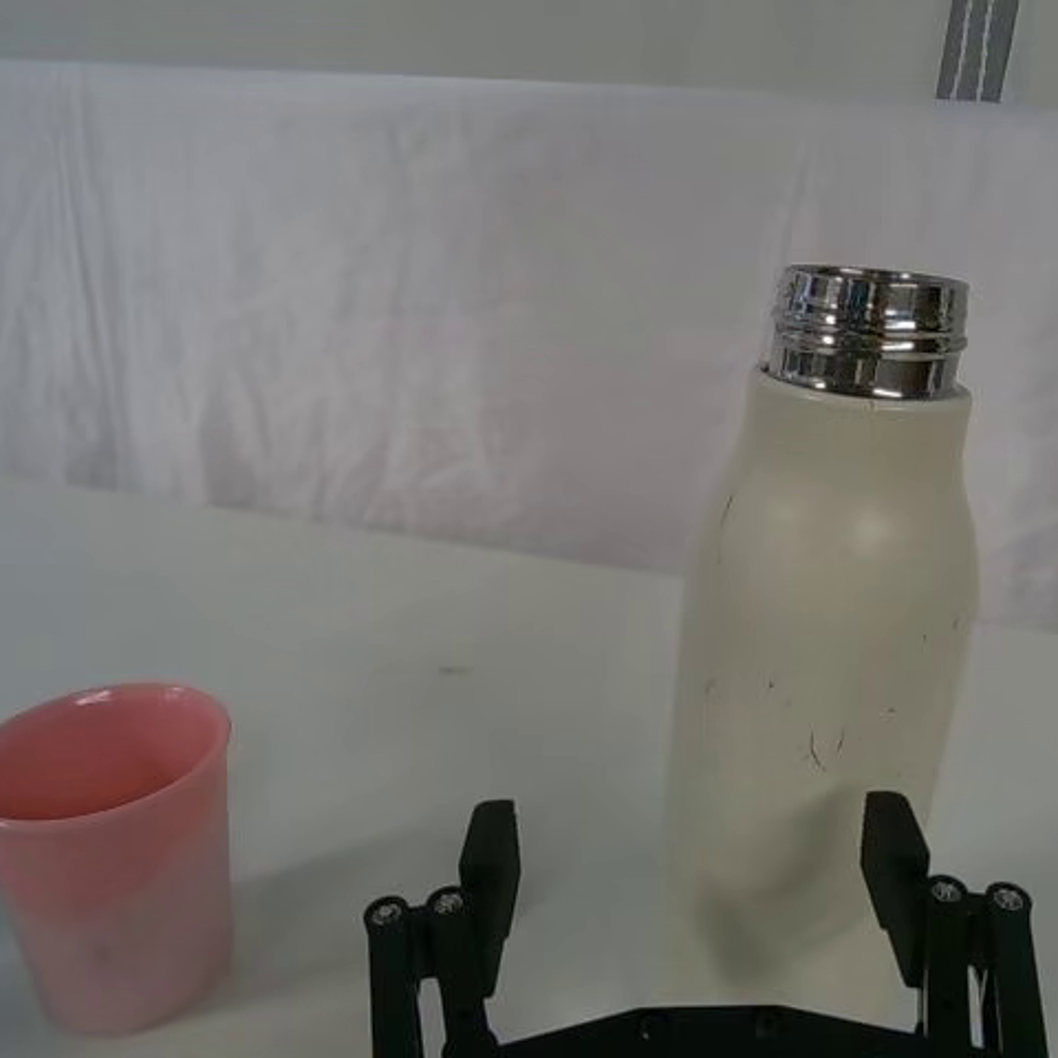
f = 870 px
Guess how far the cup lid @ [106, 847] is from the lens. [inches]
Roughly 8.7 in from the viewpoint.
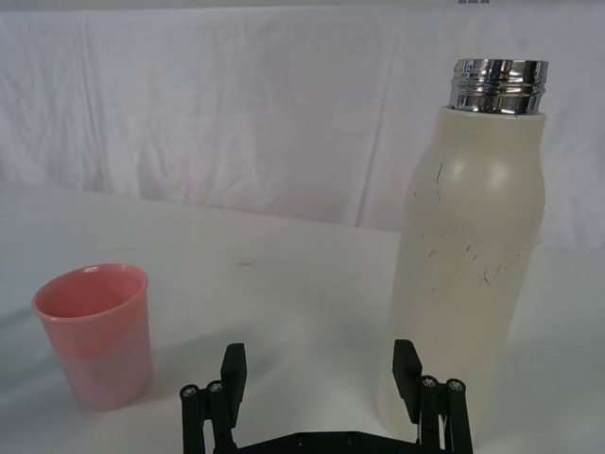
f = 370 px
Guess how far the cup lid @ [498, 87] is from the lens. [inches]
Roughly 6.4 in from the viewpoint.
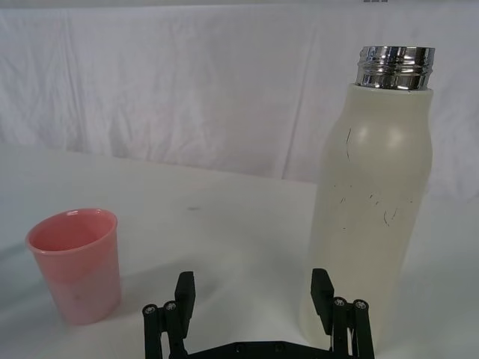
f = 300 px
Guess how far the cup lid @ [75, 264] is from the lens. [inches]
Roughly 8.8 in from the viewpoint.
